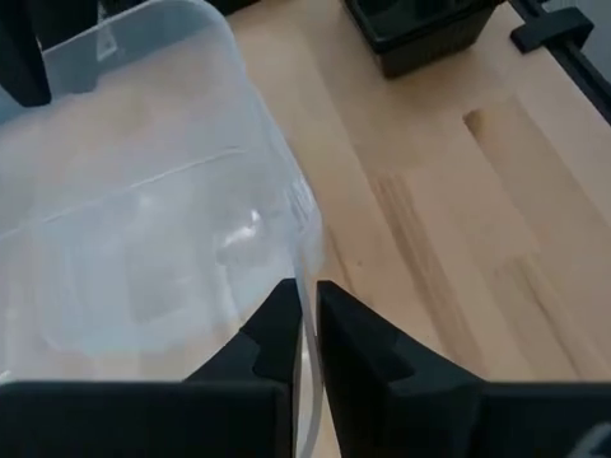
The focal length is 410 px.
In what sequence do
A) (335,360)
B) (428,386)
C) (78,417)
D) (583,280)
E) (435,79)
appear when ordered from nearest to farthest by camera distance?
(78,417), (428,386), (335,360), (583,280), (435,79)

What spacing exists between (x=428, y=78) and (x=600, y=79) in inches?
5.20

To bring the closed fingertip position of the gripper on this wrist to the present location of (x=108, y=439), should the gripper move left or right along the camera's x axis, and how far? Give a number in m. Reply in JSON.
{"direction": "left", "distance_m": 0.018}

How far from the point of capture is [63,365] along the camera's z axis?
35.4 cm

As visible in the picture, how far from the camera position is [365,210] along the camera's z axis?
355 millimetres

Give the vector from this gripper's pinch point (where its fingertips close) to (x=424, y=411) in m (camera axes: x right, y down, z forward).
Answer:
(0.013, 0.001, -0.061)

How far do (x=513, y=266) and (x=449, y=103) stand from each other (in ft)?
0.507

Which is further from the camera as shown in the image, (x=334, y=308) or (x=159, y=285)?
(x=159, y=285)

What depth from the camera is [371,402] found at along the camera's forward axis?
0.065 meters

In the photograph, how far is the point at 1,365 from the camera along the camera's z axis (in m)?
0.366

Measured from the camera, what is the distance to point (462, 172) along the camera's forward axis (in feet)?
1.148

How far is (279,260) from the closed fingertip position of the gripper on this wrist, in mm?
241

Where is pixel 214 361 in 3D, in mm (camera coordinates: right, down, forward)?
(-14, 21, 64)

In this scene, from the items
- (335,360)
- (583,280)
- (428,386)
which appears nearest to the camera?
(428,386)

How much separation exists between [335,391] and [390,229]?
0.878 feet

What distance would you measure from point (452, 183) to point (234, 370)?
1.052ft

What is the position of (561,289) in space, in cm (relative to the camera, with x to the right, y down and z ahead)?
(17.8, 4.2, 30.1)

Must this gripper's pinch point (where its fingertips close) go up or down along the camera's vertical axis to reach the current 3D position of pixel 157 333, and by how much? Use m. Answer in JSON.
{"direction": "down", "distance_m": 0.071}

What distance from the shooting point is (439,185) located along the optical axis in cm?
35.0

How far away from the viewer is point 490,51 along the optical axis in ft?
1.277

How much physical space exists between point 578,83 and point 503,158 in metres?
0.092

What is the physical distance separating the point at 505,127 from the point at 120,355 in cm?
38.2

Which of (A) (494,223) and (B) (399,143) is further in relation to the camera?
(B) (399,143)

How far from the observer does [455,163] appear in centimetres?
35.5

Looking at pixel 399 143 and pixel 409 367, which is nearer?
pixel 409 367

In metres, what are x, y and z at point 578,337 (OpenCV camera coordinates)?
(0.180, 0.072, 0.288)

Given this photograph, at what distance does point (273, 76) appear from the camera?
436 mm
